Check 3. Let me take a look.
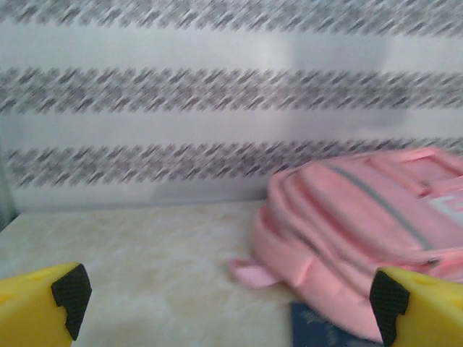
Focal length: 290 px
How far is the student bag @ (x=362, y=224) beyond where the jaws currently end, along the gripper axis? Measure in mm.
200 mm
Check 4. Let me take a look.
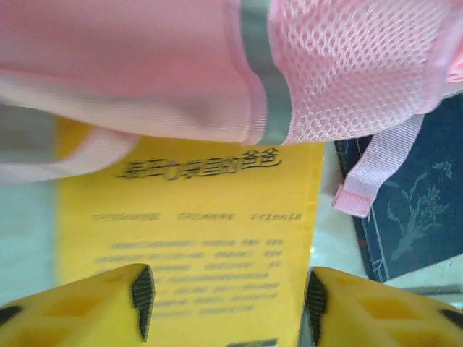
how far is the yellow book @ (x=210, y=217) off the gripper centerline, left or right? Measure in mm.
Left by 10 mm
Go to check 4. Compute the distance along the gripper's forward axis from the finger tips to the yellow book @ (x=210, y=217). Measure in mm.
62 mm
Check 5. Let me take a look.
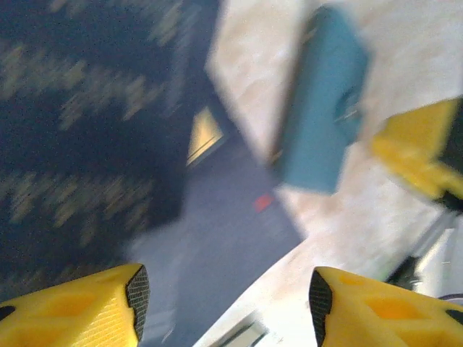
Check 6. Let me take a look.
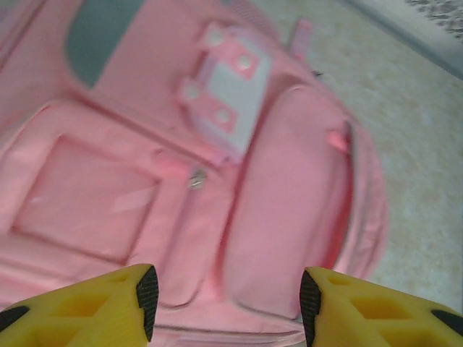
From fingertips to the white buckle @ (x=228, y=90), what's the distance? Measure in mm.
187 mm
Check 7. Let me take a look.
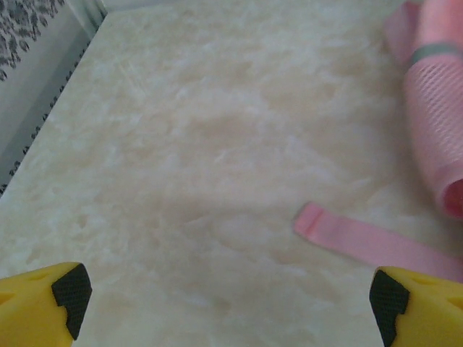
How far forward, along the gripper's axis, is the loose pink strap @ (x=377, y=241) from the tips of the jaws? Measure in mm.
81 mm
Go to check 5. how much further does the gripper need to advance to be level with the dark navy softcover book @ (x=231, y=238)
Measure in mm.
41 mm
